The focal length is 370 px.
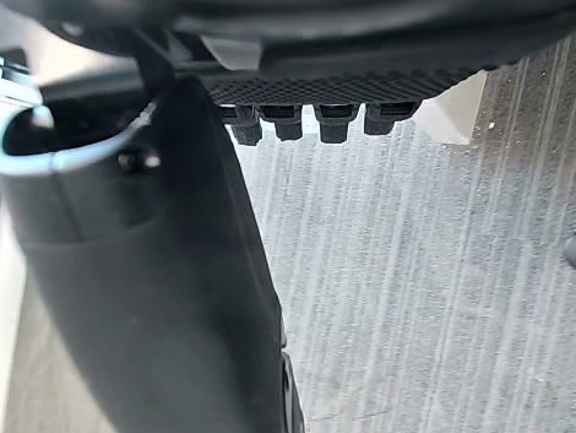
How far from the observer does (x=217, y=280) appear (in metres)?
0.056

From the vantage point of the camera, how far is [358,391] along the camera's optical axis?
71.8cm

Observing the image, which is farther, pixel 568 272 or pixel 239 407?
pixel 568 272

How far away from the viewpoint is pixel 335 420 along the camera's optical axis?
0.744 m

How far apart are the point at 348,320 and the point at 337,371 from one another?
0.341 ft

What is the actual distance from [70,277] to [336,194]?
739mm

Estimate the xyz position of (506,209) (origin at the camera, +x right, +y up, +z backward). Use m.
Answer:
(0.353, 0.012, -0.583)

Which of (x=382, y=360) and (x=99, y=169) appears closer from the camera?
(x=99, y=169)

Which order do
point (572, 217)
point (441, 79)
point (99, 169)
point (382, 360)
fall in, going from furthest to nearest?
point (382, 360), point (572, 217), point (441, 79), point (99, 169)

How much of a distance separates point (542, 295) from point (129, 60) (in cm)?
66.0

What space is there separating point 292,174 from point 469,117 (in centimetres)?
39.2

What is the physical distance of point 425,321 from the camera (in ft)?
2.133

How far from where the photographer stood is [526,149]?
1.873ft

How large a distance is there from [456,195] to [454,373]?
0.990 ft

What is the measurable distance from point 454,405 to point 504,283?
0.222m

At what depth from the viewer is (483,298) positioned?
59.7 centimetres

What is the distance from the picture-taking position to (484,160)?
0.607 m

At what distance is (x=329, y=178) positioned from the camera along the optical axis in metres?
0.791

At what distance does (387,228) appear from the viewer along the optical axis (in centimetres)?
70.3

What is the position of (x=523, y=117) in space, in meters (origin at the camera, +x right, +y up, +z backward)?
(0.378, 0.160, -0.575)

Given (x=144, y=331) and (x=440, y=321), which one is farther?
(x=440, y=321)

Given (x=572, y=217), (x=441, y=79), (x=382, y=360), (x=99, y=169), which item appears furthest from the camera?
(x=382, y=360)

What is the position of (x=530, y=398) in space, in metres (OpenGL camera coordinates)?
(0.369, -0.277, -0.552)
